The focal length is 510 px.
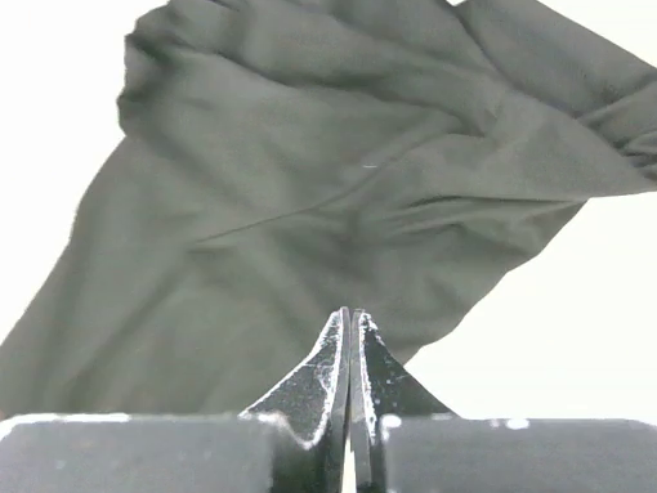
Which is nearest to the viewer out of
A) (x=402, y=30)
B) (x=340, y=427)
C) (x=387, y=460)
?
(x=387, y=460)

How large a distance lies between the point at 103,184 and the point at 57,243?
44 mm

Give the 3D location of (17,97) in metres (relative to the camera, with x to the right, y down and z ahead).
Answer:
(-0.181, -0.087, 0.304)

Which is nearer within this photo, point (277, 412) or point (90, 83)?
point (277, 412)

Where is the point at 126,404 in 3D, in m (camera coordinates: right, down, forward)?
(-0.112, 0.088, 0.284)

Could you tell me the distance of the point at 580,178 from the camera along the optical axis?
0.238m

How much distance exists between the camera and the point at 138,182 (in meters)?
0.287

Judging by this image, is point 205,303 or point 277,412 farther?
point 205,303

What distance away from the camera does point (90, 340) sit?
29.0 centimetres

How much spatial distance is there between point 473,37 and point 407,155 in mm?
68

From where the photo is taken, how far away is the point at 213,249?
27.7 cm

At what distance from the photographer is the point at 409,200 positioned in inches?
10.08

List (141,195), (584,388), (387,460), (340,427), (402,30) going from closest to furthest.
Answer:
(387,460) → (340,427) → (584,388) → (402,30) → (141,195)

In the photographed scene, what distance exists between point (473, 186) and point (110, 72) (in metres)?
0.212

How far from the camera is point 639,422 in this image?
0.033m

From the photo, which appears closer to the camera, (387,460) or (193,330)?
(387,460)

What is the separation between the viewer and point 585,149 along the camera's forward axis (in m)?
0.239

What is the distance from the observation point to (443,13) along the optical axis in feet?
0.838

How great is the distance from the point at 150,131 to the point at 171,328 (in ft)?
0.361

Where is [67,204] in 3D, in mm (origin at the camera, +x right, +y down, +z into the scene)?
(-149, -24, 296)

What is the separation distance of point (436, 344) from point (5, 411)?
0.251 meters

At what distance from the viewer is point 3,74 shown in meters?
0.307

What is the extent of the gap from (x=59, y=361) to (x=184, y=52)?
0.188 m
